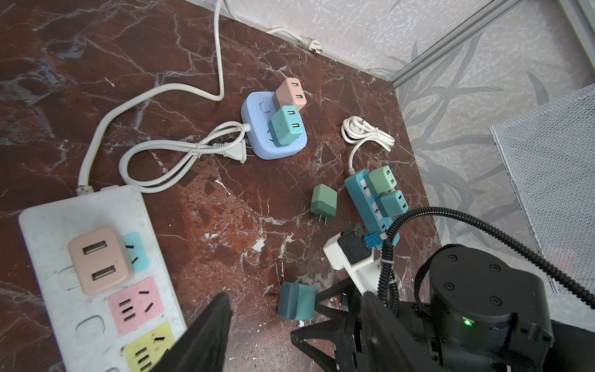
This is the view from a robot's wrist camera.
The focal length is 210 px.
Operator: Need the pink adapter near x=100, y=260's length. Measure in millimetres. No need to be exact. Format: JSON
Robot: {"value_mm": 41}
